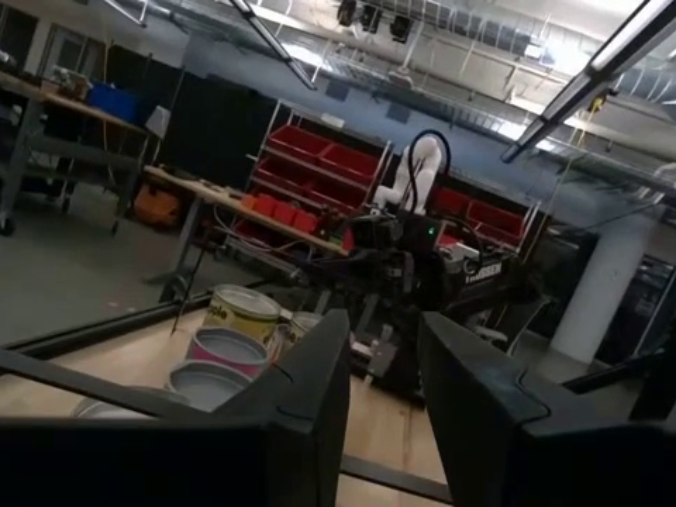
Along the camera's viewing axis, pixel (542, 178) is 4.50 meters out.
Pixel (672, 93) sits 2.88 meters from the camera.
By my estimate, pixel (541, 49) is 3.31 meters from the camera.
From the lens, pixel (273, 220) is about 3.20 meters away.
The distance of pixel (273, 220) from pixel (542, 178) is about 2.86 meters.
In camera coordinates, pixel (127, 117) has a depth of 3.88 meters.
Of pixel (23, 217) and pixel (626, 342), the lower depth value goes to pixel (23, 217).
